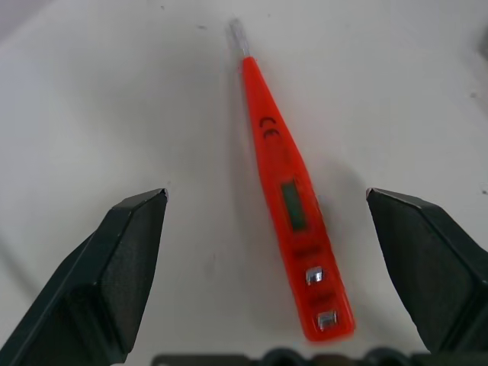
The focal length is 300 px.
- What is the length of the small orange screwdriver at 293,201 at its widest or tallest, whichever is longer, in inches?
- Looks like 4.7 in.
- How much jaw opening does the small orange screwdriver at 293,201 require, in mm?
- Just about 16 mm.
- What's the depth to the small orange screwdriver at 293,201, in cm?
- Approximately 10.1 cm.
